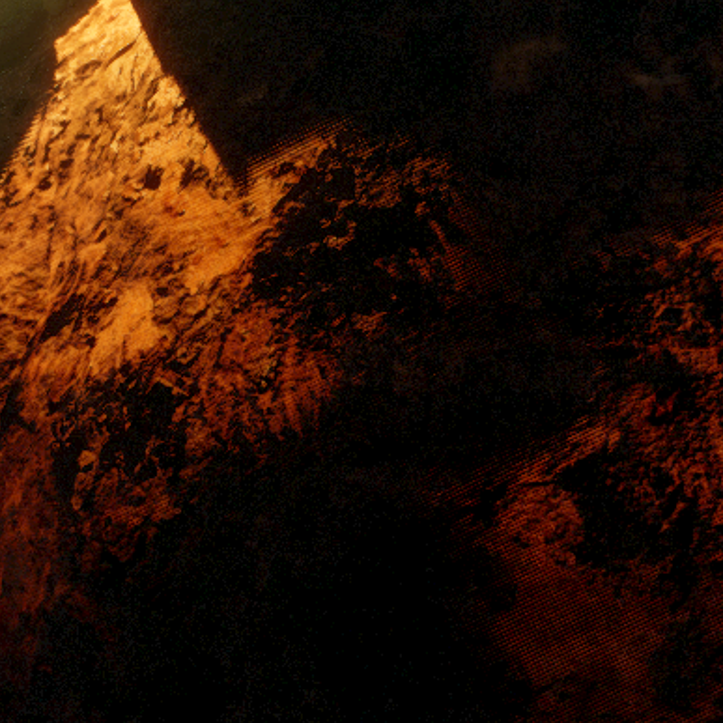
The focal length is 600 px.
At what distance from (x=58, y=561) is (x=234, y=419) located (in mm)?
618

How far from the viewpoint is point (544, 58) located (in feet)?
4.74

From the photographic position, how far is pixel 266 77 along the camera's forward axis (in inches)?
62.7

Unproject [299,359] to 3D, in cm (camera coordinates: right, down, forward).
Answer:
(-14, -1, 131)

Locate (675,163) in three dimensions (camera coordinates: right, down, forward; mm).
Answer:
(679, -433, 1308)

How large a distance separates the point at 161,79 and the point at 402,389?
1261 millimetres

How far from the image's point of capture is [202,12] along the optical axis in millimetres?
1813

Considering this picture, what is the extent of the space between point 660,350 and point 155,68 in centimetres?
165

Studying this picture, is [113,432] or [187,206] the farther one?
[187,206]

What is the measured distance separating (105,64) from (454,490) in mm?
1840

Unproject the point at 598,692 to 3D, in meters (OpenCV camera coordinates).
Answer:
(0.42, 0.58, 1.09)

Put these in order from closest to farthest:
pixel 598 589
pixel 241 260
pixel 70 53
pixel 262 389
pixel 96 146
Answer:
pixel 598 589
pixel 262 389
pixel 241 260
pixel 96 146
pixel 70 53

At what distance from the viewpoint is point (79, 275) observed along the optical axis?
6.02 feet

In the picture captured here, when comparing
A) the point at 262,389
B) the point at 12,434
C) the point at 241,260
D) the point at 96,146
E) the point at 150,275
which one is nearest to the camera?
the point at 262,389

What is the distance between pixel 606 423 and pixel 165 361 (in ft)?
3.29

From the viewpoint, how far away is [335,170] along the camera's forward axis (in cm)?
144

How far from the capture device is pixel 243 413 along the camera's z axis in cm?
130

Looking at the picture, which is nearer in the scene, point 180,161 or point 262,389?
point 262,389

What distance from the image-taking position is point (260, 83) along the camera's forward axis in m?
1.58

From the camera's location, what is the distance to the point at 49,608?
1.46 m

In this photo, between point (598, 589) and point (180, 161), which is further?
point (180, 161)

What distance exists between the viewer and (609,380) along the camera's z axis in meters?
1.21

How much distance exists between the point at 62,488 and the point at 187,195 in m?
0.83
